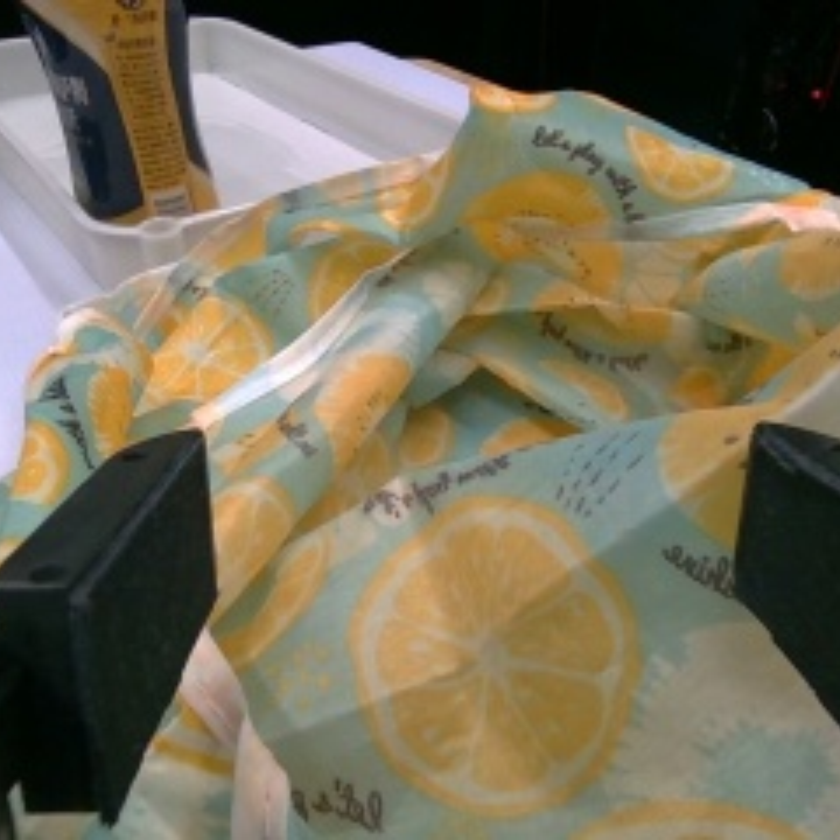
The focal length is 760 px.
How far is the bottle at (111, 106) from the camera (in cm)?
28.6
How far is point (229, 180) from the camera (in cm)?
43.0
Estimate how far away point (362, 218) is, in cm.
23.8
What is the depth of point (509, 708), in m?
0.124
